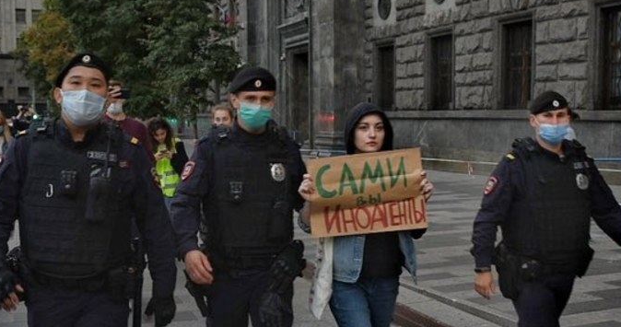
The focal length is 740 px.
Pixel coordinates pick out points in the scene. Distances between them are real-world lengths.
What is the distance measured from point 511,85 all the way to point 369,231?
13.5 metres

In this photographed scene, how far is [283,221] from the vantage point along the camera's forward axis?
3.78 meters

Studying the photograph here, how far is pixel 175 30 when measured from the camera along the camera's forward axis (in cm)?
1655

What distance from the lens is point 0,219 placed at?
341cm

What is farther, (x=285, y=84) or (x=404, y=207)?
(x=285, y=84)

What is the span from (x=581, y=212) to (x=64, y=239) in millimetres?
2537

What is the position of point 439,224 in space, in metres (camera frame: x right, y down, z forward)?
(1.88, 0.88, 10.74)

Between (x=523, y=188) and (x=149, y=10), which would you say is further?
(x=149, y=10)

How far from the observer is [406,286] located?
7266 mm

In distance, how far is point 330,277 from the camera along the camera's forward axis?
12.4ft

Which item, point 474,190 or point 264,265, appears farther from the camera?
point 474,190

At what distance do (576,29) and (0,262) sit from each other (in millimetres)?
12934

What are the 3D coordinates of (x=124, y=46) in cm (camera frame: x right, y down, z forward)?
(-478, -303, 1912)

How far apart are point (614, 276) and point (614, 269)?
0.35 meters

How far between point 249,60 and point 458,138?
13.0 meters

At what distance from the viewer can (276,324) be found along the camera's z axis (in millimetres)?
3622

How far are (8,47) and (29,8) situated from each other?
4.60 meters

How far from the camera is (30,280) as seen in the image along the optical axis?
335 cm

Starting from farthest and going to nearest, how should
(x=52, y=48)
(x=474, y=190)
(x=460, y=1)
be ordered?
(x=52, y=48) > (x=460, y=1) > (x=474, y=190)

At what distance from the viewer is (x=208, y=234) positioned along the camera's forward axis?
150 inches

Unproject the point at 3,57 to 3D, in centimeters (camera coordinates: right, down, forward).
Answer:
(-2995, -1037, 7271)

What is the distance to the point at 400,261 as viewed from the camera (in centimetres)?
384

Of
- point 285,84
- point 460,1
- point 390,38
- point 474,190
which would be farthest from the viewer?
point 285,84
